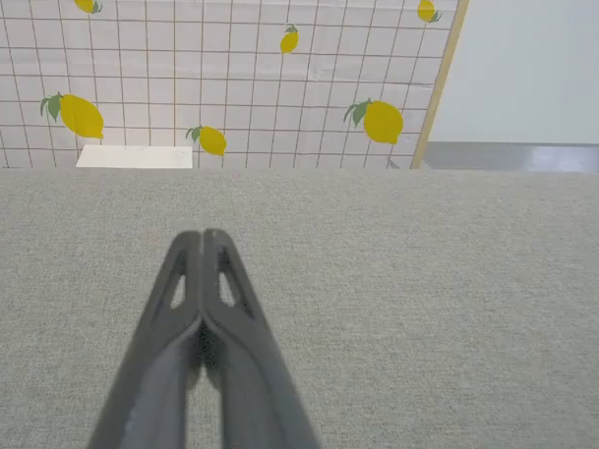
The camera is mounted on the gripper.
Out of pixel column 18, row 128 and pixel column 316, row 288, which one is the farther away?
pixel column 18, row 128

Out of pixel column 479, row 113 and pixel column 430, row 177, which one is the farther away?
pixel column 479, row 113

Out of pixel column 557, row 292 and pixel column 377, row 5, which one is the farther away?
pixel column 377, row 5

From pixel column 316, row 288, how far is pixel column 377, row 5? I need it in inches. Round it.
28

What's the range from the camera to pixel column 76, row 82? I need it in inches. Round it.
33

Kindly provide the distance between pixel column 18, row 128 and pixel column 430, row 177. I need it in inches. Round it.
31

